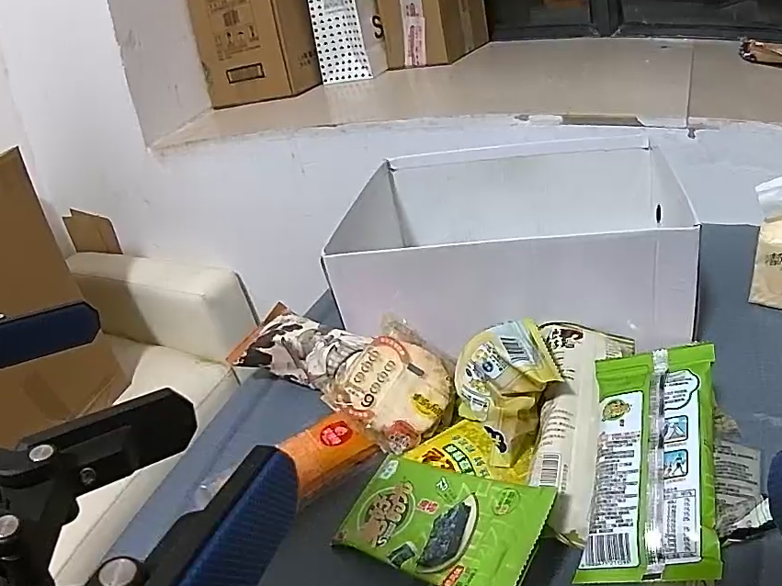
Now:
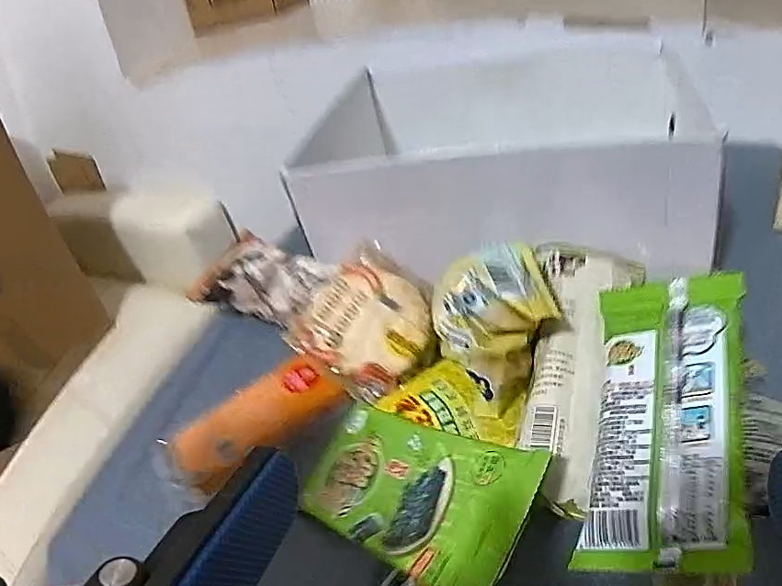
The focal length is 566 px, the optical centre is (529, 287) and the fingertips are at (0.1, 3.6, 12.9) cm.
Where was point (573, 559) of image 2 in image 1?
[576, 576]
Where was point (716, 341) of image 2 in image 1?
[690, 398]
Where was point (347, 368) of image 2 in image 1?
[379, 425]
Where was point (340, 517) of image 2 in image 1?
[378, 546]
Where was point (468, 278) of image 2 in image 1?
[485, 350]
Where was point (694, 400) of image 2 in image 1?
[673, 445]
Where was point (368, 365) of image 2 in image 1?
[397, 422]
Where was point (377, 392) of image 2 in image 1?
[404, 446]
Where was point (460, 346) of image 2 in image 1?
[480, 406]
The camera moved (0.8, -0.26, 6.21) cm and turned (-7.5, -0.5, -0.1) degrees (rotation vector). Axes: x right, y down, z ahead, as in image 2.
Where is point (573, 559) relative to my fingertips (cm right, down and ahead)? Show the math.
Match in image 1: (576, 576)
Lens distortion: too large to triangulate
Depth: about 23.0 cm
Right of the camera: about 2.0 cm
Down from the camera: about 12.1 cm
Offset = (right, down, depth) - fingertips = (2.0, 12.1, 23.0) - (0.1, 3.6, 12.9) = (1.9, 8.5, 10.1) cm
Between the fingers? no
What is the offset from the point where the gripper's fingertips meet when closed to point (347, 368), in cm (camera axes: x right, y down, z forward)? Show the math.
Match in image 1: (379, 425)
Lens distortion: small
Corrected for the turn = (379, 425) rotated by (7.5, 0.5, 0.1) degrees = (387, 348)
Parallax in x = 387 - 347 = 40 px
Pixels from centre = 387 - 529 = -142 px
Depth = (focal length * move right - pixels from centre * move ahead) / parallax = (566 * 0.8 - (-142) * 6.21) / 40 = (452.8 - (-881.82)) / 40 = 1334.62 / 40 = 33.4 cm
Right of the camera: about -11.2 cm
Down from the camera: about 5.0 cm
Offset = (right, down, depth) - fingertips = (-11.2, 5.0, 33.4) - (0.1, 3.6, 12.9) = (-11.3, 1.4, 20.5) cm
Between the fingers? no
